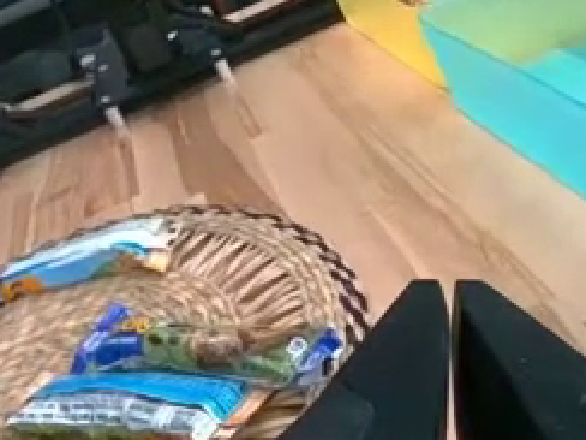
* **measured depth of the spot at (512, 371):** 3.0 inches
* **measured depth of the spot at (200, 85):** 29.3 inches
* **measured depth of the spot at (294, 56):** 28.5 inches
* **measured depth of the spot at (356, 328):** 14.5 inches
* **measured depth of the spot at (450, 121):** 20.0 inches
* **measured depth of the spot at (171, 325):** 16.4 inches
